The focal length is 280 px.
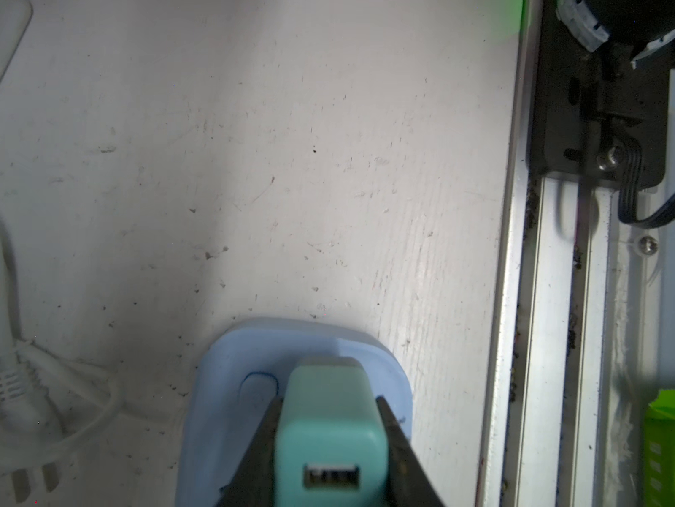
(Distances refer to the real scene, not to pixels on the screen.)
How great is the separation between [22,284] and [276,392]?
154mm

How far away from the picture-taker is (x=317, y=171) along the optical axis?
0.530ft

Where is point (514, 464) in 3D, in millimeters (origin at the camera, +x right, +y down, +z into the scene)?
(95, 106, 160)

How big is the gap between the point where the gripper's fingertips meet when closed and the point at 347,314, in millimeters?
66

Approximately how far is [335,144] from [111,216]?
0.131 meters

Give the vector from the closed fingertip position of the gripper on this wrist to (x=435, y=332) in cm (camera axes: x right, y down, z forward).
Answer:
(5.8, -0.8, 6.6)

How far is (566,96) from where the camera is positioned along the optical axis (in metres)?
0.163

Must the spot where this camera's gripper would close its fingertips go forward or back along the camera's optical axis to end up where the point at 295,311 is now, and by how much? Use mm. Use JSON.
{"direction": "forward", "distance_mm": 61}

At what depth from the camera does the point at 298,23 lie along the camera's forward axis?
16.6cm

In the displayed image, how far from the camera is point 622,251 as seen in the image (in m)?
0.168

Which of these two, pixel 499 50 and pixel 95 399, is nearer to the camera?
pixel 95 399

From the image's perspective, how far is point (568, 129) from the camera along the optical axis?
0.532 ft

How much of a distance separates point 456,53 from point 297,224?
0.136 metres

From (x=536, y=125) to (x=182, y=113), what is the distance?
0.668 feet

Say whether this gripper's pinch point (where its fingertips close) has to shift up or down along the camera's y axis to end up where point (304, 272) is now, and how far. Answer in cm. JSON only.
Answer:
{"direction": "up", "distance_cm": 3.9}

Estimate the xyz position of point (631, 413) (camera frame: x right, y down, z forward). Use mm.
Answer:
(157, 80, 160)

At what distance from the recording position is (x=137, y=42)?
0.524 ft

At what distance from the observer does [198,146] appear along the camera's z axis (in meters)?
0.158

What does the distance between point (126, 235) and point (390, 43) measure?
184 mm

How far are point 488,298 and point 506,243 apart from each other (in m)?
0.031

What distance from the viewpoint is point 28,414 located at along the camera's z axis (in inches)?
5.62

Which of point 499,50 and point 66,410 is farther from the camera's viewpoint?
point 499,50

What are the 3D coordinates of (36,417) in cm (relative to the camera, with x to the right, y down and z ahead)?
(-15.6, 7.9, 14.3)

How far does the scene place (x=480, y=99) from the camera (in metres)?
0.171
